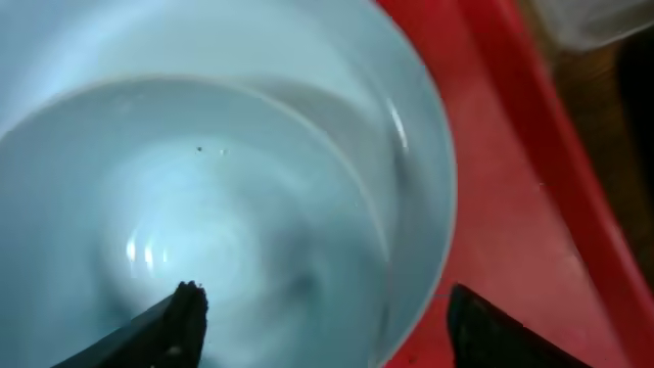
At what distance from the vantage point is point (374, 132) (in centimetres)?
14.5

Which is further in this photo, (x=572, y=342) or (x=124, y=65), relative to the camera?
(x=572, y=342)

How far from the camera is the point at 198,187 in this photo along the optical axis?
0.450 ft

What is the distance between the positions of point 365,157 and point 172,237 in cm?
8.8

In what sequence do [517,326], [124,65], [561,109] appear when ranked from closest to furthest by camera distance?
[517,326] < [124,65] < [561,109]

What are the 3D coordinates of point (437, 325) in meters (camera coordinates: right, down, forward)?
(0.054, 0.069, 0.162)

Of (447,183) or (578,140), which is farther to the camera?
(578,140)

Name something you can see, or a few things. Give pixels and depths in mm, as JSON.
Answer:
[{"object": "pale blue bowl", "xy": [226, 194], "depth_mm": 139}]

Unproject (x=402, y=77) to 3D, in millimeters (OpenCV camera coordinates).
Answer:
(31, -45, 138)

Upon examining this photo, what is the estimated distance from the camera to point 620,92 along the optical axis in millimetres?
172

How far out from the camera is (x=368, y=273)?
0.146 meters

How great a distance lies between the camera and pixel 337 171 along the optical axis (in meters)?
0.146

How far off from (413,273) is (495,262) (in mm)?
56

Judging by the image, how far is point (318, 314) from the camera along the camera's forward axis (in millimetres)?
146

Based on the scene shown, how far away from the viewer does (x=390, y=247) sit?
0.146m

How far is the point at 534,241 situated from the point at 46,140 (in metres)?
0.224

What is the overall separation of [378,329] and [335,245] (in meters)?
0.039

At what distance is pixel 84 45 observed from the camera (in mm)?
125
